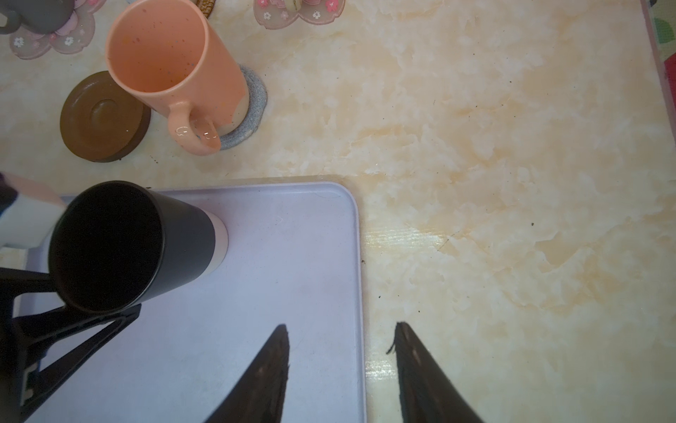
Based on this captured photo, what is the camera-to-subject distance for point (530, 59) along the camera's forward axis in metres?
0.276

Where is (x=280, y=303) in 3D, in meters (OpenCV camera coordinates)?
(-0.065, 0.102, 0.254)

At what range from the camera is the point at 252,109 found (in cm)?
28.3

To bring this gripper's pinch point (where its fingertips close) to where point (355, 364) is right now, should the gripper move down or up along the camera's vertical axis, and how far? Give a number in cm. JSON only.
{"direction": "down", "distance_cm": 10.4}

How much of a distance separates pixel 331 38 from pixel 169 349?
0.384 metres

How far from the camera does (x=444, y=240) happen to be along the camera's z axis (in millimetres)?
255

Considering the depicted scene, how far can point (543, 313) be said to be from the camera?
239 millimetres

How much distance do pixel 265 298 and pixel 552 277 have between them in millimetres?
299

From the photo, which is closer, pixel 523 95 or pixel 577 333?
pixel 577 333

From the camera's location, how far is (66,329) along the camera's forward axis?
6.07 inches

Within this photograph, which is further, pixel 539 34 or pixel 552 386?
pixel 539 34

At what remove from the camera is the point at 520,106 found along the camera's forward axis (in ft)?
0.885

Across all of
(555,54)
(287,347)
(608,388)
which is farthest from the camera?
(555,54)

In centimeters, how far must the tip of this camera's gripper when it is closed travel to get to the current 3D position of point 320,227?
17.1

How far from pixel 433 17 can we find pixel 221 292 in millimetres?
393

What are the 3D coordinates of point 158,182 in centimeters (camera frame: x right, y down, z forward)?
(-22.1, -2.3, 28.7)

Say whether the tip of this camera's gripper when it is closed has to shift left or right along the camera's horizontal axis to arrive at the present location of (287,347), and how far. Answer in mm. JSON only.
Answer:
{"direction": "left", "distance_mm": 20}

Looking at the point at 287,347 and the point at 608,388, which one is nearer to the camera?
the point at 287,347

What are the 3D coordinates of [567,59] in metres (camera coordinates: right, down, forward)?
(0.262, -0.154, 0.273)

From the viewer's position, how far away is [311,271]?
257 millimetres

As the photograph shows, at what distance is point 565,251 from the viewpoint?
9.68 inches

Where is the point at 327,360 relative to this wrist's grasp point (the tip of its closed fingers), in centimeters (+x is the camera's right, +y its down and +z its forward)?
(-1.3, 10.2, 14.9)

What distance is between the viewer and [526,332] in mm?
238

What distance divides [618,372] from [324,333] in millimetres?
285

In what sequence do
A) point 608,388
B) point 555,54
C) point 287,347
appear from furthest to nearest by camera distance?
point 555,54 → point 608,388 → point 287,347

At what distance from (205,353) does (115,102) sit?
0.305 meters

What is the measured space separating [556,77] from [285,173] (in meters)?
0.329
